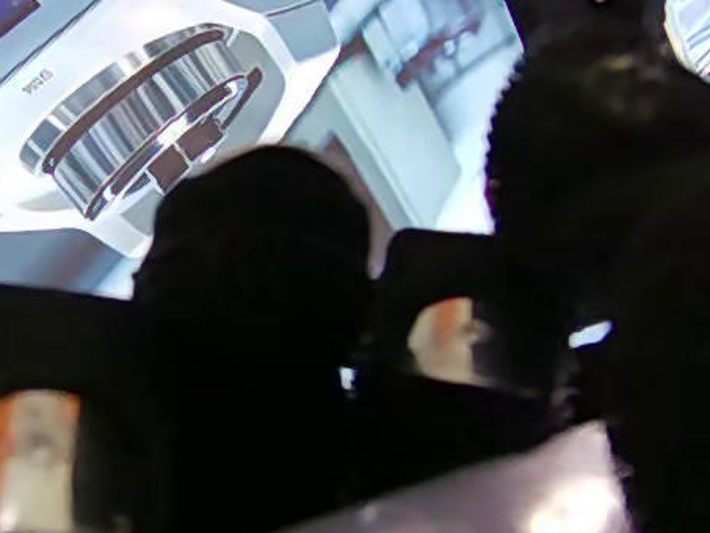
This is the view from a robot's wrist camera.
[request] Find the distance between the spot at pixel (438, 170) and the camera. Measure in centimeters. Round it. Format: JSON
[reply] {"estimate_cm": 122}
[request] If I drew a straight line from the spot at pixel (223, 337) to the spot at pixel (449, 168), how long would it be in centimeters? Round it. Format: JSON
[reply] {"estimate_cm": 119}
[request] the spot at pixel (361, 163) or the spot at pixel (223, 337) nearer to camera
Format: JSON
[reply] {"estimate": "spot at pixel (223, 337)"}
[request] distance from camera to the spot at pixel (14, 166) in centimeters? Round it. Format: JSON
[reply] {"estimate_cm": 66}
[request] depth check: the spot at pixel (166, 43) vs the spot at pixel (289, 96), which is farther
Format: JSON
[reply] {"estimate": "spot at pixel (289, 96)"}
[request] Can you estimate how far the spot at pixel (289, 96) is from the spot at pixel (438, 170) in centimeters? Round it. Format: JSON
[reply] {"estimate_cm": 32}
[request] What's the camera depth reading for the spot at pixel (449, 168) in centimeters? Round it. Format: JSON
[reply] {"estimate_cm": 125}
[request] Could you work out the distance between the spot at pixel (14, 166) and the spot at pixel (361, 163) in centimeters? Round it. Format: JSON
[reply] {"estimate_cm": 50}
